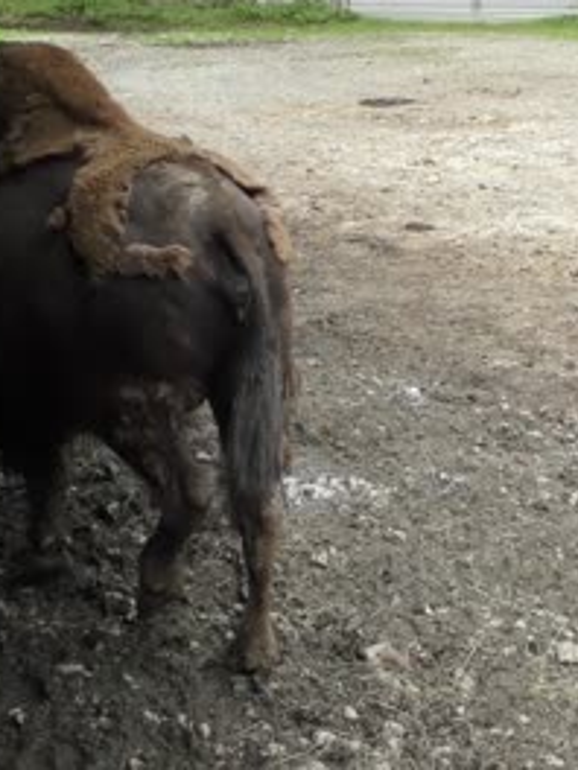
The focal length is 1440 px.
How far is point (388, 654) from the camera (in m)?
4.434
